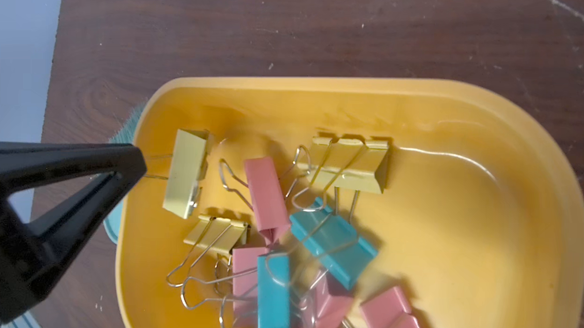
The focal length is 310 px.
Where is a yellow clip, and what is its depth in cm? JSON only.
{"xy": [355, 157], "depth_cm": 18.7}
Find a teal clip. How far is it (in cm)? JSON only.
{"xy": [329, 237], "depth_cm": 18.8}
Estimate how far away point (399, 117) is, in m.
0.151
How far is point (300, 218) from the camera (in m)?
0.198
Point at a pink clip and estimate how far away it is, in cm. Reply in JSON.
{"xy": [267, 198], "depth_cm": 21.5}
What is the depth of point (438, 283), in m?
0.167
